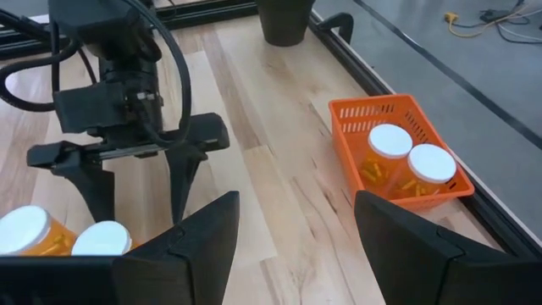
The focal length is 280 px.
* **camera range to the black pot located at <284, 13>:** 18.7 inches.
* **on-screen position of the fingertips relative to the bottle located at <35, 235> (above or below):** Above.
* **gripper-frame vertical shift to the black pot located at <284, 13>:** Up by 4.6 inches.
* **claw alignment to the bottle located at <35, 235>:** Left by 8.5 inches, then down by 3.7 inches.
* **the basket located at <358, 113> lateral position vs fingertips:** Right by 4.1 inches.
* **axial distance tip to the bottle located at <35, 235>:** 4.0 inches.
